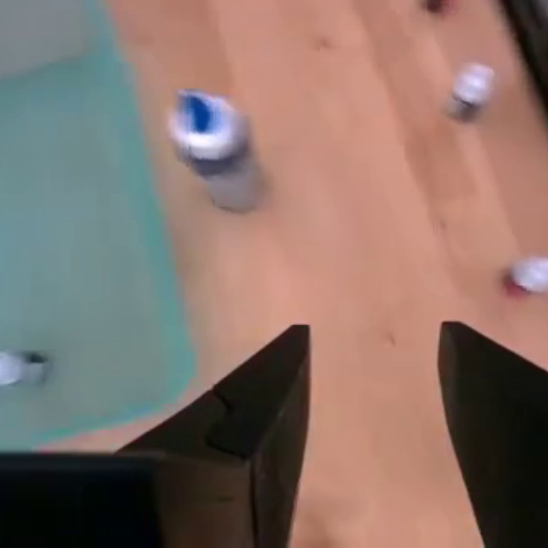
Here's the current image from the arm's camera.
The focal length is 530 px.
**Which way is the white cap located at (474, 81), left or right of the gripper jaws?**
Right.

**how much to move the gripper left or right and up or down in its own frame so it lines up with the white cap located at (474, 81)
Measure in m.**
Right by 0.077 m, up by 0.047 m.

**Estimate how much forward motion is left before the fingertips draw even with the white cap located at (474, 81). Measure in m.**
Roughly 0.233 m.

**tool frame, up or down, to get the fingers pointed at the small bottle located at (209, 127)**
Up.

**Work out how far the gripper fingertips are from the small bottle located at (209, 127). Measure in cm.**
Roughly 16.7 cm.

